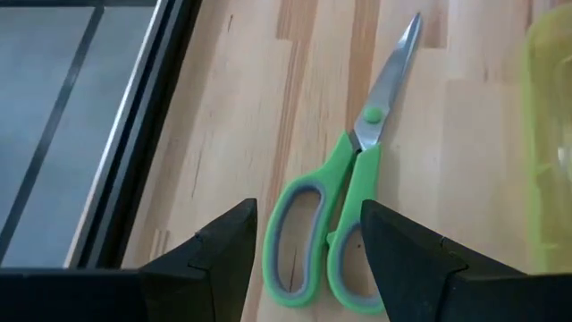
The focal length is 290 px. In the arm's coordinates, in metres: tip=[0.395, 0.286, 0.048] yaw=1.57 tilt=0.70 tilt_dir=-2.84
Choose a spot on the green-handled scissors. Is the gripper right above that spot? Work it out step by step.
Green-handled scissors: at (344, 227)
Spot straight below the gripper: (328, 225)
Offset right in the picture ≈ 0.009 m
Offset up in the picture ≈ -0.001 m
Picture right, in the arm's axes = (cos(yaw), sin(yaw)) = (cos(1.57), sin(1.57)) = (0.001, 1.000)
Picture up, in the arm's axes = (-sin(yaw), cos(yaw)) = (-1.000, 0.001)
Move = offset right · picture right + offset up · picture up = 0.009 · (0.001, 1.000) + (-0.001) · (-1.000, 0.001) = (0.001, 0.009) m
Goal = tip + move = (0.395, 0.286) + (0.001, 0.009) = (0.396, 0.295) m
Distance to move = √(0.001² + 0.009²) = 0.009 m
Lined up (within 0.02 m)? 0.009 < 0.02, so yes
